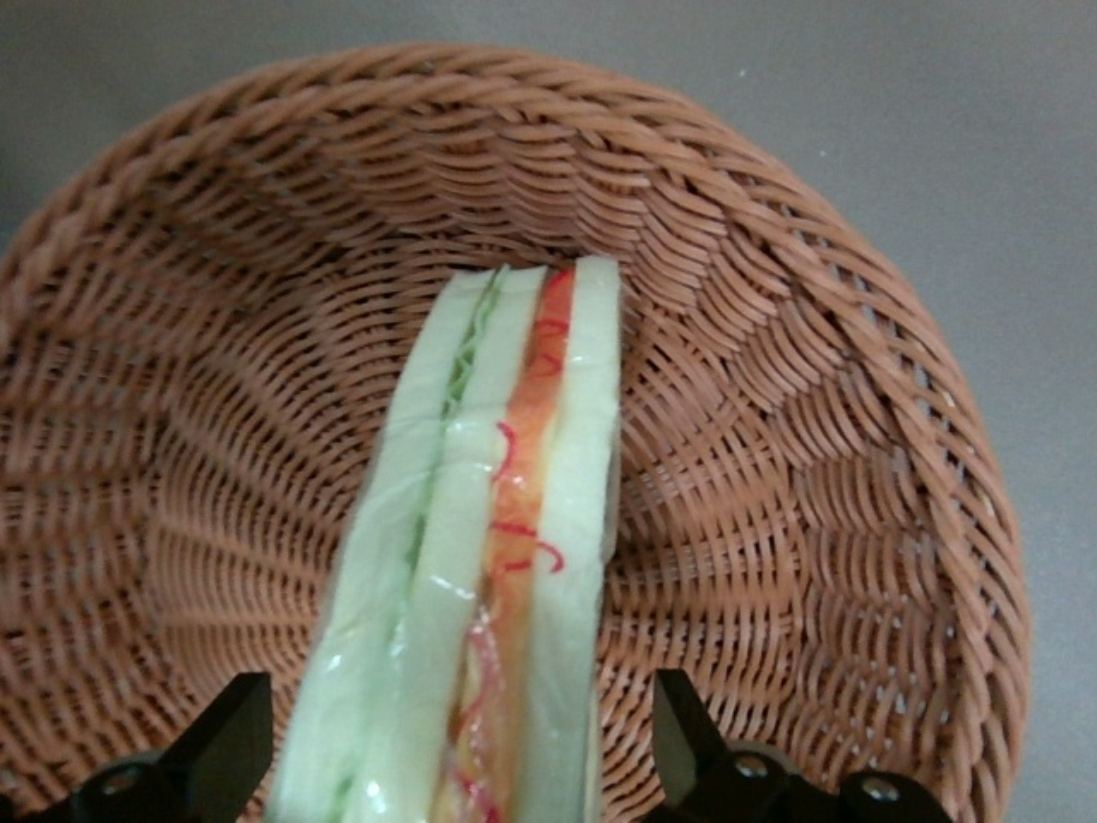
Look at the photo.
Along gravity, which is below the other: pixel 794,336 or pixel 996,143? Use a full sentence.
Of pixel 794,336 and pixel 996,143, pixel 996,143 is lower.
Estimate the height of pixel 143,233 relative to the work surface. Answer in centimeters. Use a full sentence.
Measured up from the work surface, pixel 143,233 is at 4 centimetres.
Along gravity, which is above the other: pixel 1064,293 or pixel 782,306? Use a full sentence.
The one that's higher is pixel 782,306.
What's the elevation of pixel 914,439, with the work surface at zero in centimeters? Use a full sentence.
Measured up from the work surface, pixel 914,439 is at 6 centimetres.
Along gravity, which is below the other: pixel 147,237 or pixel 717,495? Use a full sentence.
The one that's lower is pixel 717,495.
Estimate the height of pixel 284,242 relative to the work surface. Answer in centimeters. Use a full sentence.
Measured up from the work surface, pixel 284,242 is at 2 centimetres.
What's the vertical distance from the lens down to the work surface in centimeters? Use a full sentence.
The lens's height over the work surface is 21 centimetres.
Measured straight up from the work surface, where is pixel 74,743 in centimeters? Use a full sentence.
Relative to the work surface, the height of pixel 74,743 is 3 centimetres.
